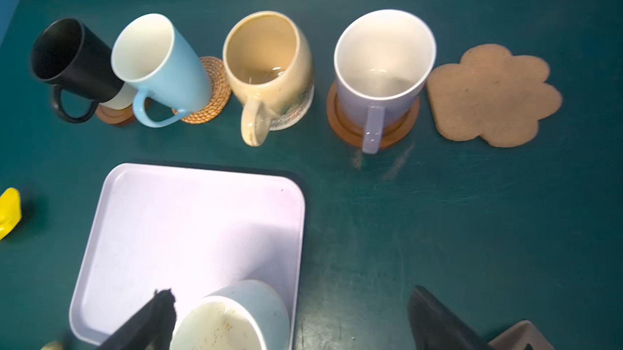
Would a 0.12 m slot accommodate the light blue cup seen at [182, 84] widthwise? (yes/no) yes
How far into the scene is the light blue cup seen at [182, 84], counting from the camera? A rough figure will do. 0.30 m
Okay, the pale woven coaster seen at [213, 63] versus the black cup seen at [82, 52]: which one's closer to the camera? the black cup
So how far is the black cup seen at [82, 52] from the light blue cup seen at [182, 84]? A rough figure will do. 0.13 m
